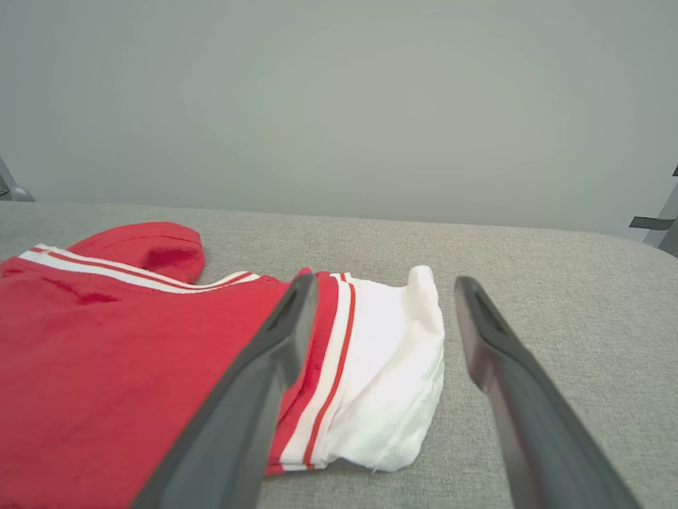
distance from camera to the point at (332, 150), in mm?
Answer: About 541 mm.
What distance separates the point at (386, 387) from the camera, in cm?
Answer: About 17.4 cm.
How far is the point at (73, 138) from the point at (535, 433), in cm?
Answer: About 78.7 cm.
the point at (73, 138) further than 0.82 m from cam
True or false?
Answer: False.
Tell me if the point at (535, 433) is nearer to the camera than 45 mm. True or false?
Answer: False.
